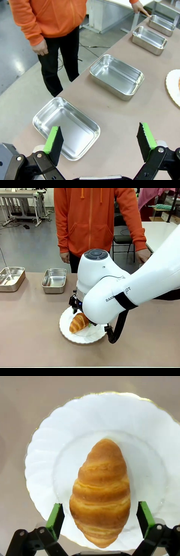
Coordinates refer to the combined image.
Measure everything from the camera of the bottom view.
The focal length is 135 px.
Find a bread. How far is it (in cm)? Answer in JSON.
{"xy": [101, 488], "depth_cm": 12.4}
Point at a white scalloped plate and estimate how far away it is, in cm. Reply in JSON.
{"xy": [161, 424], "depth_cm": 11.4}
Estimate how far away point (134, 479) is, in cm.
14.8
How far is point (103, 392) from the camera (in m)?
0.125
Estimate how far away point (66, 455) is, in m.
0.152
